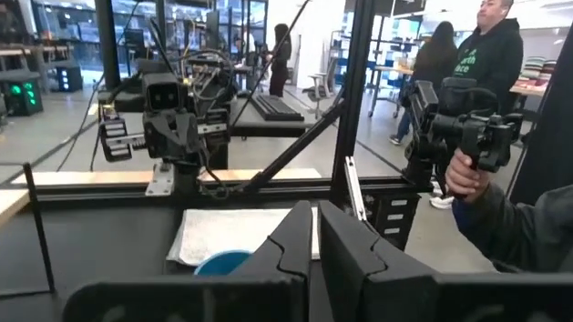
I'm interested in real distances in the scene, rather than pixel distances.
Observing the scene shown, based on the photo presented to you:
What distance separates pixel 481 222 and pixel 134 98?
1106 mm

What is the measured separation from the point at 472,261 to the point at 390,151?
1903 mm

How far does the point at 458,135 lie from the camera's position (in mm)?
684

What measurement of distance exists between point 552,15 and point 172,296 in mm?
4507

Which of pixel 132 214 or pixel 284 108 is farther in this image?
pixel 284 108

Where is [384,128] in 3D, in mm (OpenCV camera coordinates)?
(1529, -502, 4576)

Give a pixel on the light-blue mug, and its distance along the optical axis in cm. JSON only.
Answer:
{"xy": [221, 263], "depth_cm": 33.0}

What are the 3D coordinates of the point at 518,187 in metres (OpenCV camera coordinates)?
(1.727, 0.200, 2.157)

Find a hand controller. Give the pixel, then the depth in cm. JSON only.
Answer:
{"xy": [467, 135], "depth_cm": 65.6}

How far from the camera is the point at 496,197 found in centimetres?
69.8

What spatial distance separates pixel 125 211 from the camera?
593mm

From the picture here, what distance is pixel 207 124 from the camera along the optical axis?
1.596 feet

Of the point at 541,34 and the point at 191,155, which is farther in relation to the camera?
the point at 541,34

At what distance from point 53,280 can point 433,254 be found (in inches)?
81.08

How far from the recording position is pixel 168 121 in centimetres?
42.8

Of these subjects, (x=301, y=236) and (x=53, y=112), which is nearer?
(x=301, y=236)

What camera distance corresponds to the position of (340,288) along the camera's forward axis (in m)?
0.076

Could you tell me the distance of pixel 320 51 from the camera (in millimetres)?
4802

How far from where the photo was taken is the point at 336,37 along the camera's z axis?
4728mm
